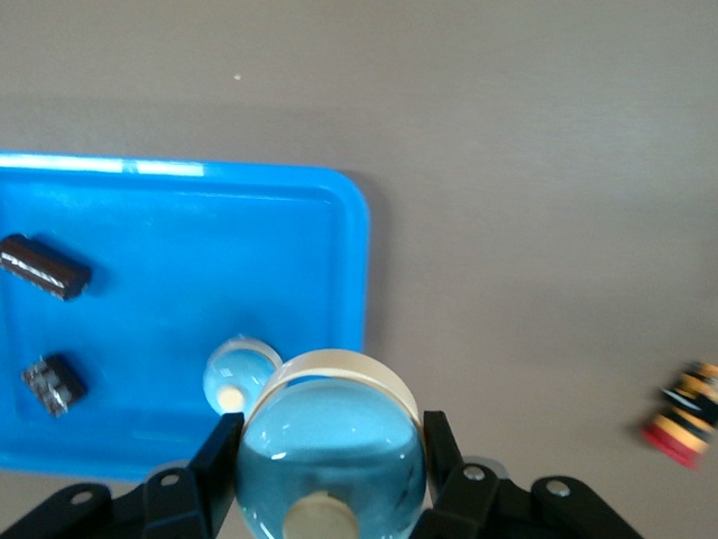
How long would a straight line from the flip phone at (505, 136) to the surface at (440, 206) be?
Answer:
not in this picture
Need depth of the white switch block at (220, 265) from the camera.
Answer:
can't see any white switch block
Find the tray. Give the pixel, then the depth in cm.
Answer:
(169, 248), 34.5 centimeters
